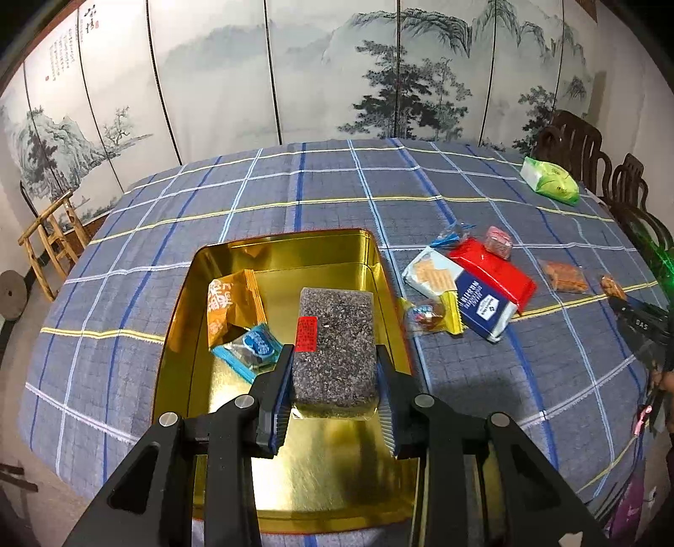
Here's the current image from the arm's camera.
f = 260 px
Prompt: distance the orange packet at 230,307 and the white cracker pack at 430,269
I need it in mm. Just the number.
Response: 192

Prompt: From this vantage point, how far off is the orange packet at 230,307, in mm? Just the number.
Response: 205

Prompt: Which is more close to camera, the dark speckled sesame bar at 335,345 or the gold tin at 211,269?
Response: dark speckled sesame bar

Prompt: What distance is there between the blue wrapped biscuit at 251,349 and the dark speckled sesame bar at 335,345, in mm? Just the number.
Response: 112

